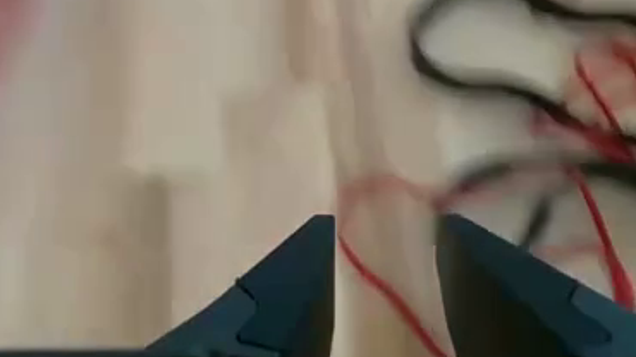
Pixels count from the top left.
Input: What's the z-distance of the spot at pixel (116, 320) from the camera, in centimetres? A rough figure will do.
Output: That's 22 cm.
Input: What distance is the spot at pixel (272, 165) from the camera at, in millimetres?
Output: Depth: 229 mm.
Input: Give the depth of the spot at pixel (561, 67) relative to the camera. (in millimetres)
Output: It's about 222 mm away.
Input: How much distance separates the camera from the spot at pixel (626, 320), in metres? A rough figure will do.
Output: Roughly 0.06 m from the viewpoint.
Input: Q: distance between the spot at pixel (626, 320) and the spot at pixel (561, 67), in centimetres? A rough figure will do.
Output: approx 18 cm
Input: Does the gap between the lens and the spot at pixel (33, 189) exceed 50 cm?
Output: no
